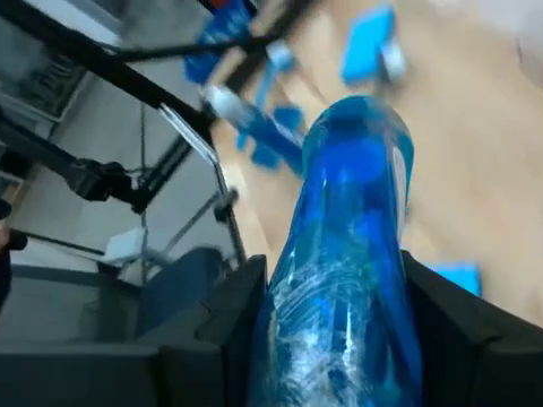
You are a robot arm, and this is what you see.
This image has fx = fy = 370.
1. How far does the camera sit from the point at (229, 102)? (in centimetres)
42.6 cm
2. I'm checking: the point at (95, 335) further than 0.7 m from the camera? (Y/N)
Y
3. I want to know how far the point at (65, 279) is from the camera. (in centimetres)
125.4 cm
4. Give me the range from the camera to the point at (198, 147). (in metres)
0.731 m
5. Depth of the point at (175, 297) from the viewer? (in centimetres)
118.0 cm
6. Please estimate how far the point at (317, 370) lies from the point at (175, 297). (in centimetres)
119.0 cm
